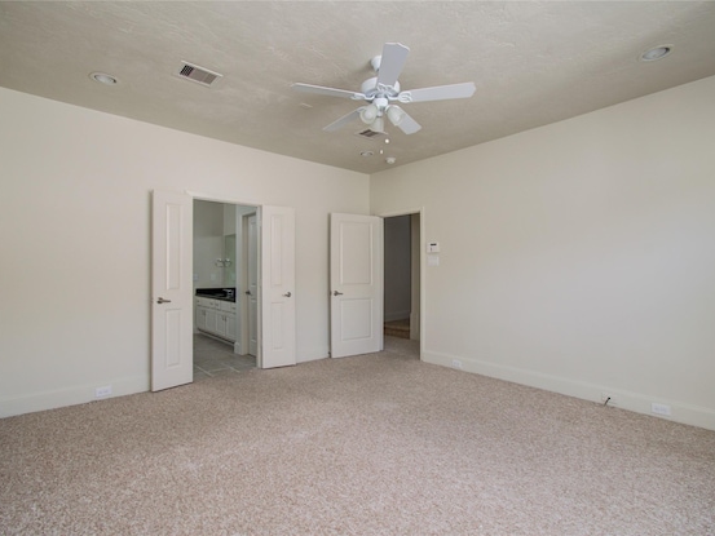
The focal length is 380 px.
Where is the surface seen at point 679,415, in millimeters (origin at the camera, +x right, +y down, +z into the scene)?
(2694, 1235, 3217)

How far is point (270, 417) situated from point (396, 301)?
5519 mm

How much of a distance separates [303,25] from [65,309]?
10.7 feet

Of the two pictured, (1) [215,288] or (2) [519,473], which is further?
(1) [215,288]

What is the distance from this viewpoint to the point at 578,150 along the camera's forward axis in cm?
383

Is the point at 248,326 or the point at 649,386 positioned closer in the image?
the point at 649,386

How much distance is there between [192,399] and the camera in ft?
12.2

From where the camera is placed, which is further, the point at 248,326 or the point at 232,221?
the point at 232,221

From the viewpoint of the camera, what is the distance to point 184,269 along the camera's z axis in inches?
163

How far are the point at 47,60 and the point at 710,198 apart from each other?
523 centimetres

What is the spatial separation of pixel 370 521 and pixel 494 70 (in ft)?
10.3

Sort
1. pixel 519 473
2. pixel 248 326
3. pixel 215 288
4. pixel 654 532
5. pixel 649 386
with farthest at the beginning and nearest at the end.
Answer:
1. pixel 215 288
2. pixel 248 326
3. pixel 649 386
4. pixel 519 473
5. pixel 654 532

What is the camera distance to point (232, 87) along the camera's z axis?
3.18m

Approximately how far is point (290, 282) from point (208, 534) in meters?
3.41

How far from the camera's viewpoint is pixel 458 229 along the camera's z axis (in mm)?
4934

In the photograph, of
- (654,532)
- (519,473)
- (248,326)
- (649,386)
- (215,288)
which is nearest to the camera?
(654,532)

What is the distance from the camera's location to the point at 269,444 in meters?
2.77

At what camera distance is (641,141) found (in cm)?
342

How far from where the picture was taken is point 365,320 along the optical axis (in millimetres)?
5767

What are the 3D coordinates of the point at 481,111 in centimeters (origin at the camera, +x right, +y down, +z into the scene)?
(119, -150, 367)

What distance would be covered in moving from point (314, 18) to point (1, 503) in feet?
10.7

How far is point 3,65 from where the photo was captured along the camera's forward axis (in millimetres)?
2850

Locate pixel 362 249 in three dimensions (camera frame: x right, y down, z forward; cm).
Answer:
(7, -27, 575)
